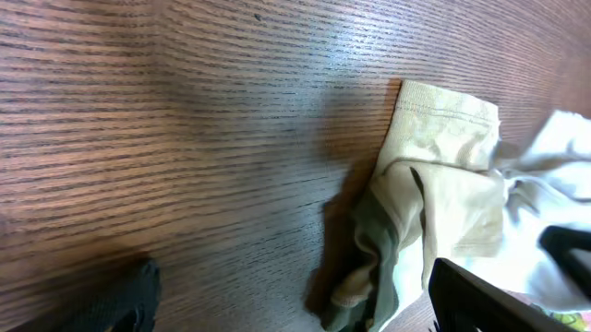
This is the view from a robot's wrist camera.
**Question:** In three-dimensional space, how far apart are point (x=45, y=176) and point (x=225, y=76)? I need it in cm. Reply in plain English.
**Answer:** I'd say 5.3 centimetres.

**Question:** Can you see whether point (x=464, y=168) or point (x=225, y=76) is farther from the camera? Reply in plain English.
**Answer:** That would be point (x=464, y=168).

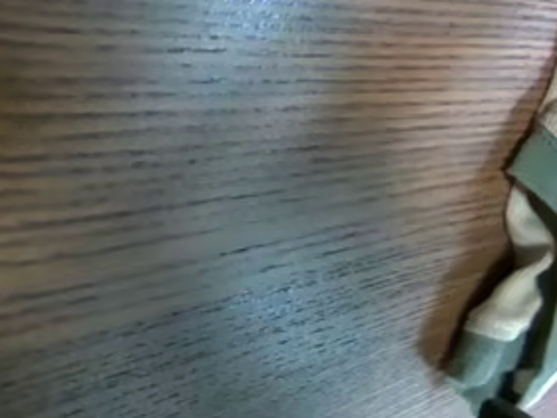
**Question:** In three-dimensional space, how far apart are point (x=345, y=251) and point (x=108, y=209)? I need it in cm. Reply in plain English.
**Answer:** I'd say 6.5 centimetres.

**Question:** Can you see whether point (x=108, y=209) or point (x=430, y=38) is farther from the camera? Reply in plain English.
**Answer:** That would be point (x=430, y=38).

